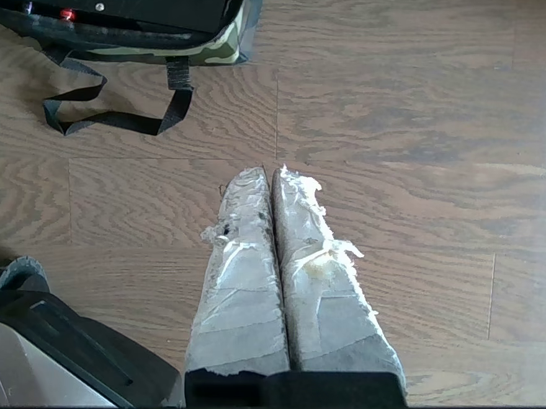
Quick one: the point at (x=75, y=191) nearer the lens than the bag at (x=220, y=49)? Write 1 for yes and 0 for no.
0

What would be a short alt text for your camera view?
Taped gripper fingers above a wood floor, near a camouflage bag

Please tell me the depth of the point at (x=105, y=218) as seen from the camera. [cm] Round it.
56

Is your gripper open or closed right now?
Closed, or nearly so

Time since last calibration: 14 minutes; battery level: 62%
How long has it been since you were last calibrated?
14 minutes

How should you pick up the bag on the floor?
Lift it by its strap, keeping it upright

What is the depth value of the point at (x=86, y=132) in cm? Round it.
55

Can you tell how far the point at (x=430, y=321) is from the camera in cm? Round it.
60

